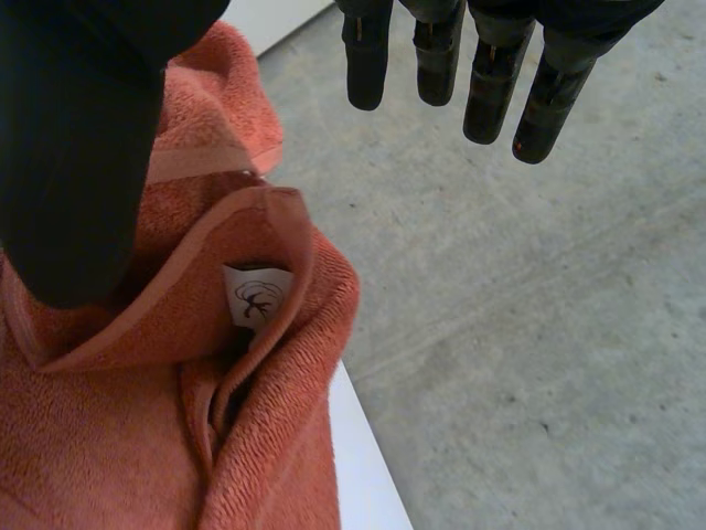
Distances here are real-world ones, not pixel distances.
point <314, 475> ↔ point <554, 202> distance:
16.4 inches
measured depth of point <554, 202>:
19.8 inches
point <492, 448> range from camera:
17.6 inches
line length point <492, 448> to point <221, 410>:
13.5 inches
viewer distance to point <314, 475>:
8.9 inches
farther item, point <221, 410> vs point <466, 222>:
Point <466, 222>
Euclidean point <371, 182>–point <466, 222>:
5.8 inches
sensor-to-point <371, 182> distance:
23.8 inches
